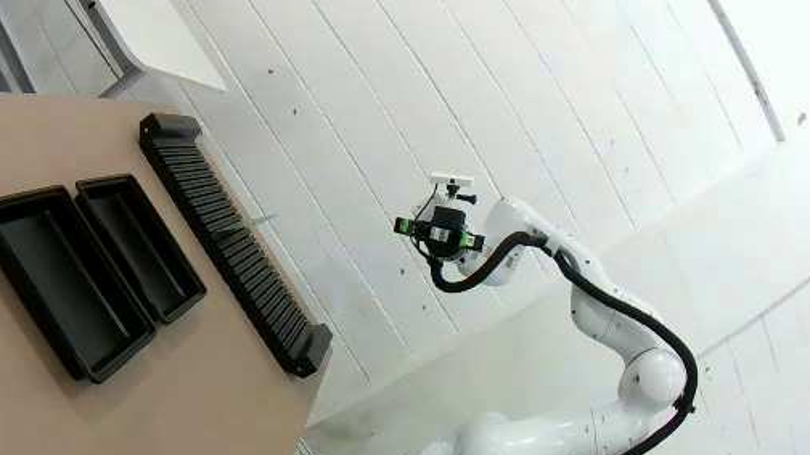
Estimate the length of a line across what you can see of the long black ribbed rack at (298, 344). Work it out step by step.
Real size ≈ 47.0 cm
Edge pixels: (155, 115), (317, 368)
Apparent size = √((317 − 155)² + (368 − 115)²) = 300 px
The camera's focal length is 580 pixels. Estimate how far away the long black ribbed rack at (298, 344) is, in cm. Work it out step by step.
Distance = focal length × real size / apparent size = 580 × 47.0 / 300 = 90.9 cm
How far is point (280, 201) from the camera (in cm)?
202.9
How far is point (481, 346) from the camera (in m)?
1.976
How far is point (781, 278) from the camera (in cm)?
167.3
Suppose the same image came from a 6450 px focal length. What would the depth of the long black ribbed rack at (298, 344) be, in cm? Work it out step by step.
Distance = focal length × real size / apparent size = 6450 × 47.0 / 300 = 1010.5 cm
